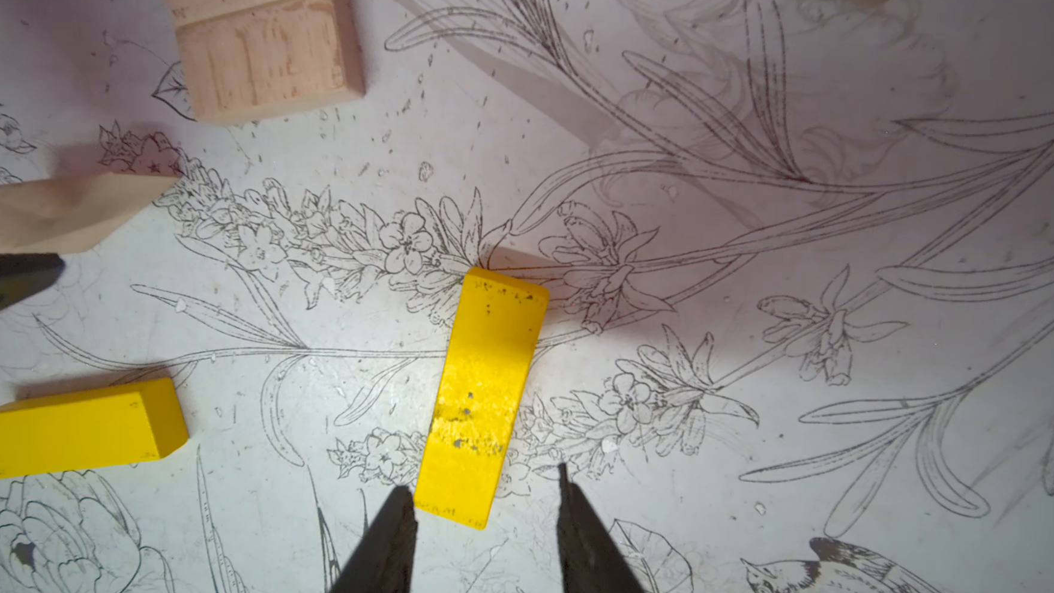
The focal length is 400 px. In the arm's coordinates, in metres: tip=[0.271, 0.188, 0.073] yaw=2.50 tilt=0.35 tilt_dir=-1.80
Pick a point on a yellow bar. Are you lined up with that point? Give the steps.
Yellow bar: pixel (482, 394)
Going straight down, the gripper lands at: (508, 409)
Gap right in the image ≈ -0.010 m
Gap up in the image ≈ 0.005 m
Image right, in the arm's axes = (cos(yaw), sin(yaw)) = (cos(2.50), sin(2.50)) = (-0.801, 0.598)
Image up, in the arm's axes = (-sin(yaw), cos(yaw)) = (-0.598, -0.801)
Move = gap right × image right + gap up × image up = -0.010 × (-0.801, 0.598) + 0.005 × (-0.598, -0.801) = (0.005, -0.010) m
Goal = tip + move = (0.271, 0.188) + (0.005, -0.010) = (0.276, 0.178) m
Distance to move = √(0.005² + (-0.010)²) = 0.011 m
Lined up (within 0.02 m)? 0.011 < 0.02, so yes
